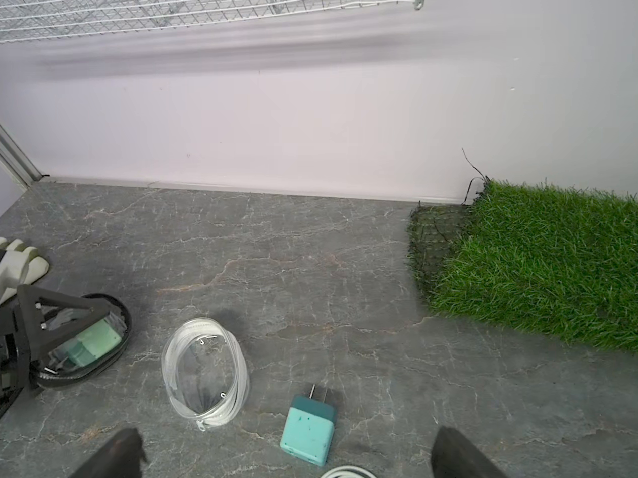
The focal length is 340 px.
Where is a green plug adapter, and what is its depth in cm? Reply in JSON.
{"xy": [310, 423], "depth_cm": 30.3}
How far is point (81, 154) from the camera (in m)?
0.64
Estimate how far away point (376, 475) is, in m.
0.29
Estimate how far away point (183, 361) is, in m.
0.39
